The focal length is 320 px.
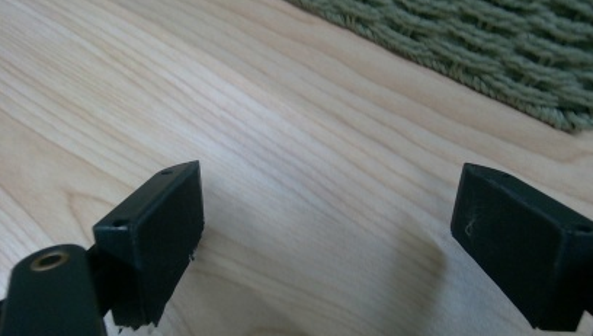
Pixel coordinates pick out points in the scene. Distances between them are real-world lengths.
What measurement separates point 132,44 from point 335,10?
0.098 meters

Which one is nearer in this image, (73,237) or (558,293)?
(558,293)

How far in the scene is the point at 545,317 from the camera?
2.56 inches

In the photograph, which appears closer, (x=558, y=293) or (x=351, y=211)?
(x=558, y=293)

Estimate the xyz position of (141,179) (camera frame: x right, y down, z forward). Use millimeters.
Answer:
(-56, 4, 114)

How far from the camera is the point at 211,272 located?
10.1cm

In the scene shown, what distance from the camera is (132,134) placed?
0.123m

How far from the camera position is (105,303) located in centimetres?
6.1

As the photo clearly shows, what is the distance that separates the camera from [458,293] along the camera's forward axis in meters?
0.102

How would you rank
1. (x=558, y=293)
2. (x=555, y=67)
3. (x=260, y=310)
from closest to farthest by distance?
1. (x=558, y=293)
2. (x=260, y=310)
3. (x=555, y=67)

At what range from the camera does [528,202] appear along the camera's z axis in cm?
6.8

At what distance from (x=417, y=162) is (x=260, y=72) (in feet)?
0.255

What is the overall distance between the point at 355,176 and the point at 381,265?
1.30 inches

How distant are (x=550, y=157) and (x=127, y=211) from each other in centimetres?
15.2

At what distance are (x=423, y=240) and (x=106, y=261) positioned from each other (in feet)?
0.310

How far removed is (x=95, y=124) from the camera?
4.89 inches

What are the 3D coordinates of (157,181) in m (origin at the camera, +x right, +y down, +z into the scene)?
(-0.035, 0.003, 0.079)

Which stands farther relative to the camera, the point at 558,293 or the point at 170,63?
the point at 170,63

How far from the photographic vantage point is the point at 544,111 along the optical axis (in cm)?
13.0

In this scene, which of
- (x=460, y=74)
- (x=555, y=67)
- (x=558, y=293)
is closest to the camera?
(x=558, y=293)

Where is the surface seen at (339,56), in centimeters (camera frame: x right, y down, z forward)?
(2.0, -5.3, 15.0)

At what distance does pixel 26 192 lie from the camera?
11.0 cm
